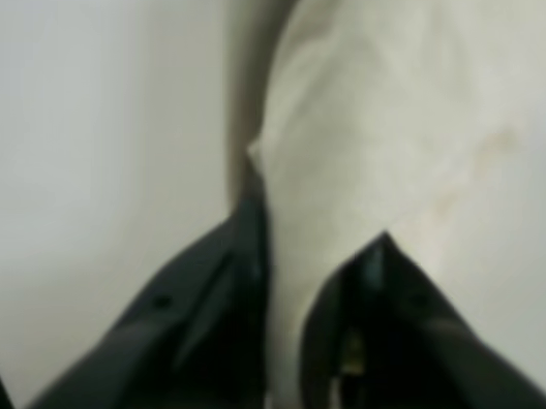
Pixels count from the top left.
pixel (33, 348) distance from lens ... 36.2cm.
depth at pixel (467, 232) ... 19.7cm.
nearest to cam (pixel (402, 280)|pixel (85, 138)) ... Pixel (402, 280).
viewer distance to pixel (70, 179) ... 31.1cm.
pixel (55, 306) depth value ... 34.1cm.
Distance (pixel (55, 306), pixel (70, 179)) ... 8.4cm.
line length pixel (402, 280) to pixel (33, 348) ... 33.2cm.
